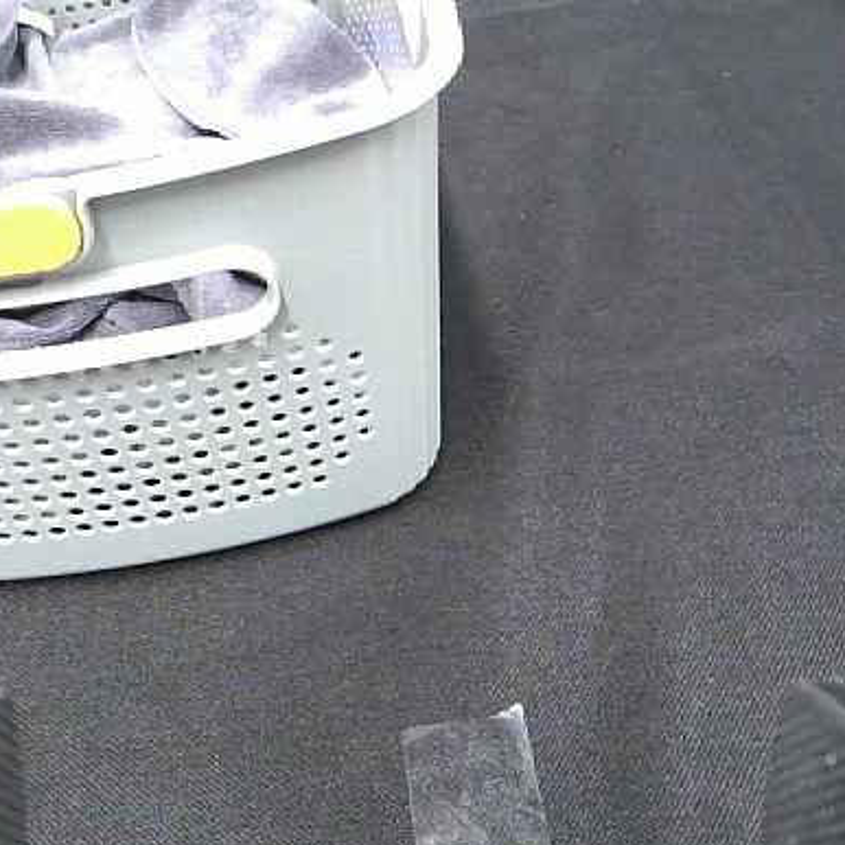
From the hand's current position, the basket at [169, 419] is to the left.
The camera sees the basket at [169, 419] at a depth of 38.3 centimetres.
